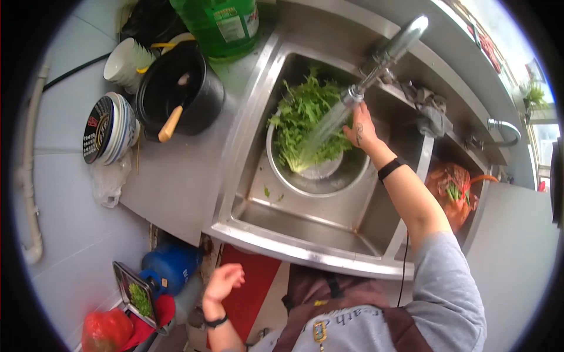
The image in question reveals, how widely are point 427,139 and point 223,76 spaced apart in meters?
0.70

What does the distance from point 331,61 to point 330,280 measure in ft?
2.28

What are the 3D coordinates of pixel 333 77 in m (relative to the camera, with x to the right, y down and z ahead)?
(0.147, -0.347, 0.508)

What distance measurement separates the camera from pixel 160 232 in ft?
3.38

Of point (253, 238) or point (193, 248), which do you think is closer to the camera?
point (253, 238)

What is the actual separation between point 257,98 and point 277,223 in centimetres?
48.7

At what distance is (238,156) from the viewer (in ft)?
1.49

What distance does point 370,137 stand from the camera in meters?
0.39

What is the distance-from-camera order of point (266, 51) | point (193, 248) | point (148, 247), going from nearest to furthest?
point (266, 51), point (148, 247), point (193, 248)

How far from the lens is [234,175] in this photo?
1.503 feet

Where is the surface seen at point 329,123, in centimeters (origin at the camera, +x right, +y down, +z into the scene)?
(10.9, -16.1, 46.3)

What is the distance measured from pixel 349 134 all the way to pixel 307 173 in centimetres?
31.9

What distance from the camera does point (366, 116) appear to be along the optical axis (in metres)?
0.41

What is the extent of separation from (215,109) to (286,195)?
43.3 cm

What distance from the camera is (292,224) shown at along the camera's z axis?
2.415 feet

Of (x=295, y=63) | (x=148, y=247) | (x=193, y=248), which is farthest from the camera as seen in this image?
(x=193, y=248)

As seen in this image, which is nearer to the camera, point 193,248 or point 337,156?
point 337,156

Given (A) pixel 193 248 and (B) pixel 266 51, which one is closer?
(B) pixel 266 51

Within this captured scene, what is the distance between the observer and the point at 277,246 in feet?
1.61

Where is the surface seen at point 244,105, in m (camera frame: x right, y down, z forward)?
(-0.116, -0.200, 0.428)

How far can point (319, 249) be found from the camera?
501mm

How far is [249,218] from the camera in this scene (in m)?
0.72

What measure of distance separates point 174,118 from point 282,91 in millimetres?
390
